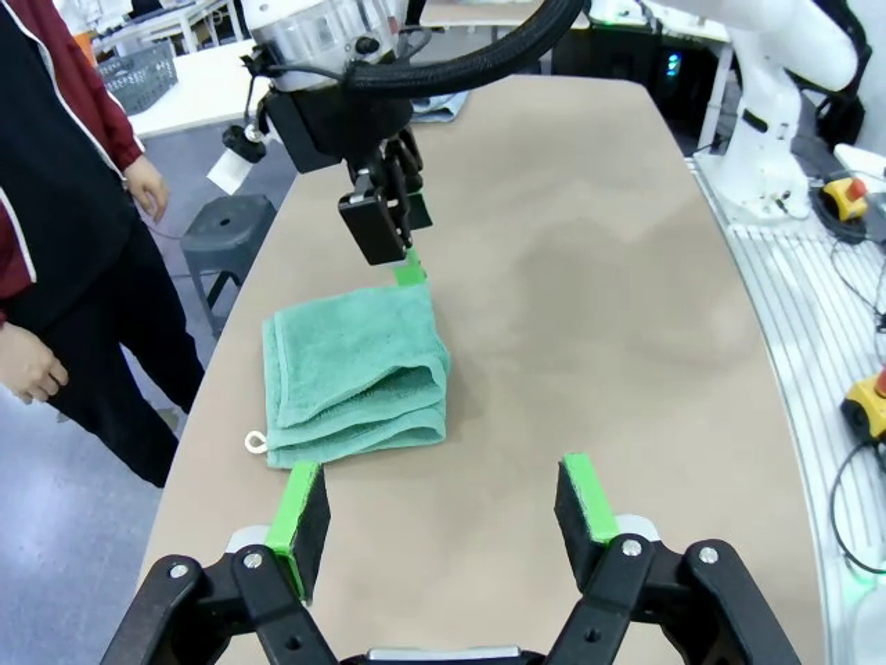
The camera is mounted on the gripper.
What's the minimum gripper opening that fits around the green towel at pixel (355, 360)? Give it in millimetres.
Answer: 176 mm
Measure the straight-line distance from the red button at pixel (856, 190) to the stool at pixel (223, 241). Give it in millimetres.
Answer: 1622 mm
How far is it from the green towel at pixel (355, 360) over to the basket at pixel (140, 76)? Give it in millimetres.
Answer: 1111 mm
